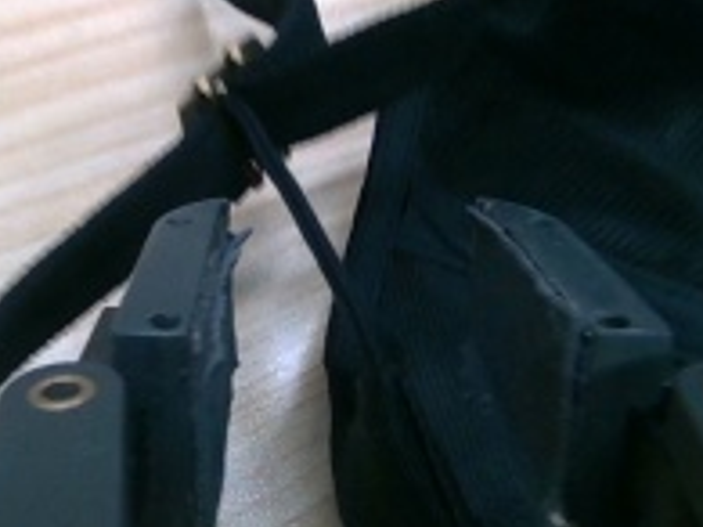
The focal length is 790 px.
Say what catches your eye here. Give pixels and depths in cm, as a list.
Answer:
- strap (102, 243): 11.9 cm

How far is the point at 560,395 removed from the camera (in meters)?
0.078

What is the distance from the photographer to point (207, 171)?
120mm

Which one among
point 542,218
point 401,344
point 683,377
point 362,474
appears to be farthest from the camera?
point 401,344

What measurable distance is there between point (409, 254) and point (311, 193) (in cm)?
2.7

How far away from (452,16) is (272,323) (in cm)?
7.1

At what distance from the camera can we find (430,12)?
0.113 m

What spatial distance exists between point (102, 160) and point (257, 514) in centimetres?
7.9

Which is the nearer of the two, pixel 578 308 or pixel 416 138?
pixel 578 308

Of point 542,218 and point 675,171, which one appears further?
point 675,171

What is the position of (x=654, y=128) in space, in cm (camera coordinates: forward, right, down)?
(16.3, 6.0, -2.7)

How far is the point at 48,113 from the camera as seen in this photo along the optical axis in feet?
0.540

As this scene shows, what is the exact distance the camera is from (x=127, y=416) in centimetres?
6.5

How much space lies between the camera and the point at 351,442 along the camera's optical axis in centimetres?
13.4

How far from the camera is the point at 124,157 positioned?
0.540 ft

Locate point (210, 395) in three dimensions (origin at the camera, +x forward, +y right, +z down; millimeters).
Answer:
(78, -14, 13)

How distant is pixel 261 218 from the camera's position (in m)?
0.166

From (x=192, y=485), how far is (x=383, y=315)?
8.2 cm
